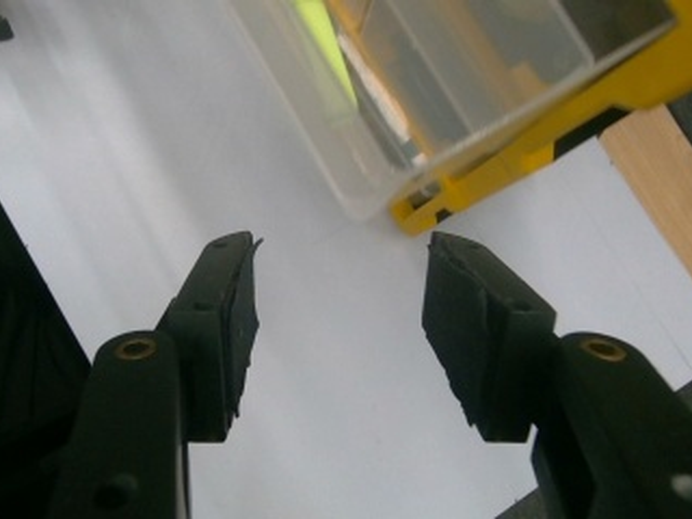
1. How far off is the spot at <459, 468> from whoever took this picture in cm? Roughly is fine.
41
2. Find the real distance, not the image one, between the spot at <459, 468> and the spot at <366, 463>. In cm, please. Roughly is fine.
8
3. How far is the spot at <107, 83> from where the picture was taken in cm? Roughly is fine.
40
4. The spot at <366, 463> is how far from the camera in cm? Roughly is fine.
40
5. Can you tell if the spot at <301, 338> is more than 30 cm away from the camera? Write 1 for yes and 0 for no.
1
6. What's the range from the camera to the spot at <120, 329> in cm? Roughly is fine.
38
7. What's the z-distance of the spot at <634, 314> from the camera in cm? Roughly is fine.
46
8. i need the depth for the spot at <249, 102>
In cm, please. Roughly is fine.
42
